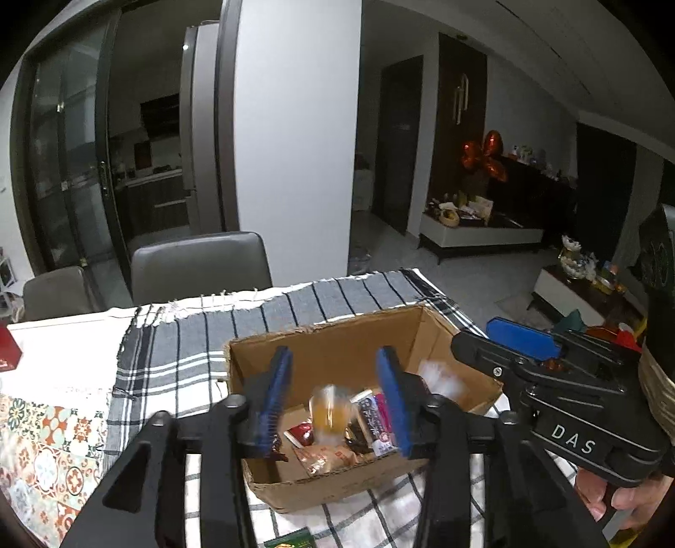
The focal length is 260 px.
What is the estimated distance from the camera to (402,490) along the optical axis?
233mm

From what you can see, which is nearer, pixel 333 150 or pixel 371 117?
pixel 333 150

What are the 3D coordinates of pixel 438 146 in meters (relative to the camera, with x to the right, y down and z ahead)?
(0.979, -1.315, 2.043)

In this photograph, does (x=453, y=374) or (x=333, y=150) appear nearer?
(x=453, y=374)

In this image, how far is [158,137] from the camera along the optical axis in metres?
2.398

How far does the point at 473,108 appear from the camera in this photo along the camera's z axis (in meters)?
1.838

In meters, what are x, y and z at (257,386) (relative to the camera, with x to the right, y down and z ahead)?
(-0.029, 0.038, 0.091)

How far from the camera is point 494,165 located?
1.982m

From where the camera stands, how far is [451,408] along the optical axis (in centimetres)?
7.2

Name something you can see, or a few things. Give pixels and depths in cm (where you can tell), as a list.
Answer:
- green snack packet [291, 540]
- open cardboard box [439, 333]: 28.4 cm

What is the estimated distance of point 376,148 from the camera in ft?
10.169

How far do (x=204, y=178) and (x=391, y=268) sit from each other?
162.4cm

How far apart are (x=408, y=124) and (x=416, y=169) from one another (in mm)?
551

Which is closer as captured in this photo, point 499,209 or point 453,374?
point 453,374

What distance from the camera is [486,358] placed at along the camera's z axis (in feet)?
0.398

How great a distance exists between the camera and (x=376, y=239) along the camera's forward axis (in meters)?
2.708

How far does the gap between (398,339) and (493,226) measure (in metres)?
2.610

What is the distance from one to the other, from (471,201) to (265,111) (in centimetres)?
220.6
